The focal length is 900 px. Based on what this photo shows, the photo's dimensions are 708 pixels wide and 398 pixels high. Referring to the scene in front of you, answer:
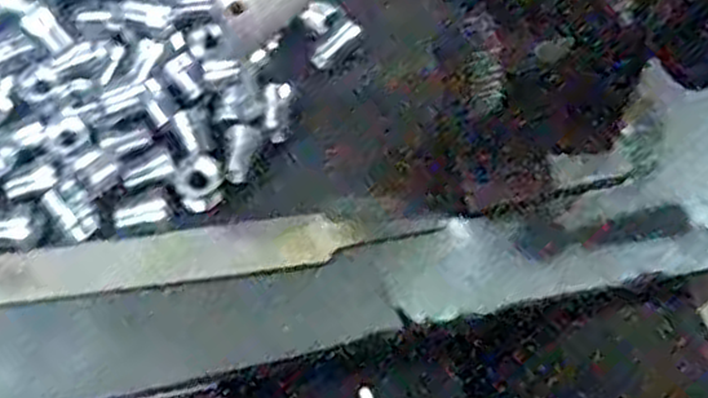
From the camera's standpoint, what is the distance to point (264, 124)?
42.6cm

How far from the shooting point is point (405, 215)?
42.2 centimetres

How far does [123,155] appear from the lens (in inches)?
16.36

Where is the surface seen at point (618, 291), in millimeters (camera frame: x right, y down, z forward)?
(123, 43, 430)

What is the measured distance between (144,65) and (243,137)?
0.201 feet

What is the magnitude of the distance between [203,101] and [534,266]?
176 mm

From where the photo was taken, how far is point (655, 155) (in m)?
0.444

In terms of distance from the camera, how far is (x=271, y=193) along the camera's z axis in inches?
16.55

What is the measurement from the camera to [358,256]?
0.416m

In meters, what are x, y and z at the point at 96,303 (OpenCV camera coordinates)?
(-0.117, 0.047, 0.407)

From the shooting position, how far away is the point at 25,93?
426 mm

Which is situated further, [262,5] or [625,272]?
[625,272]

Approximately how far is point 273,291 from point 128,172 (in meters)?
0.086

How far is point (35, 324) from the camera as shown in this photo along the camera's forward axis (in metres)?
0.403

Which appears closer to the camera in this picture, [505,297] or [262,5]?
[262,5]

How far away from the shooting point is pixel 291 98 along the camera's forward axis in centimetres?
43.1

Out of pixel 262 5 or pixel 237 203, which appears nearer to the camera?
pixel 262 5

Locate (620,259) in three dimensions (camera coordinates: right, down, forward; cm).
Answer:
(12.6, 2.8, 43.6)

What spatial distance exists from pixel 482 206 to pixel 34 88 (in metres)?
0.222

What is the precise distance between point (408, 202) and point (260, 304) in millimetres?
83
